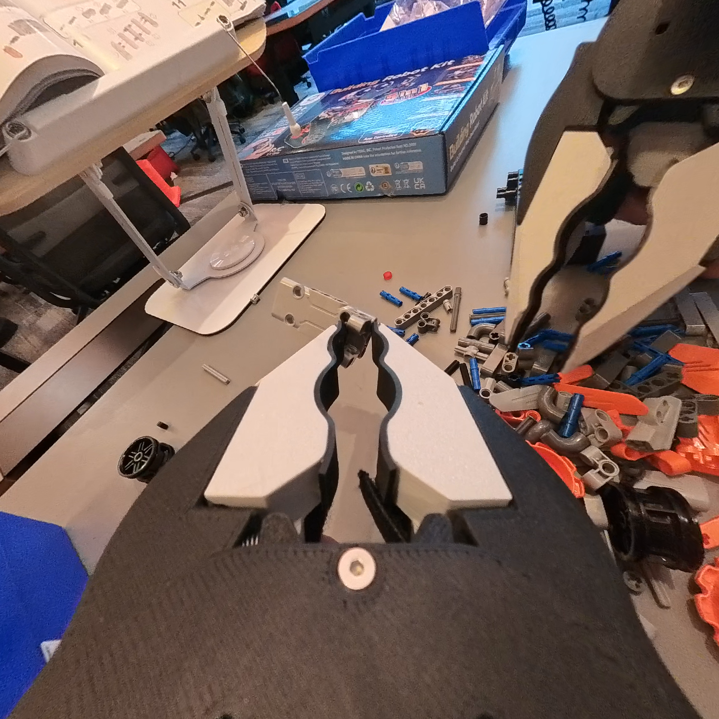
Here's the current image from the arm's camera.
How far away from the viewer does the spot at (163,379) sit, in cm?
29.4 cm
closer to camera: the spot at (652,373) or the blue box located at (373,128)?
the spot at (652,373)
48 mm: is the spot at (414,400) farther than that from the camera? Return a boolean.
true
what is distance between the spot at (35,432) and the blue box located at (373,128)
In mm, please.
478 mm
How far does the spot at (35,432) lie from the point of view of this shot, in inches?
12.0 in
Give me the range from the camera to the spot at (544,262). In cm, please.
14.7 cm
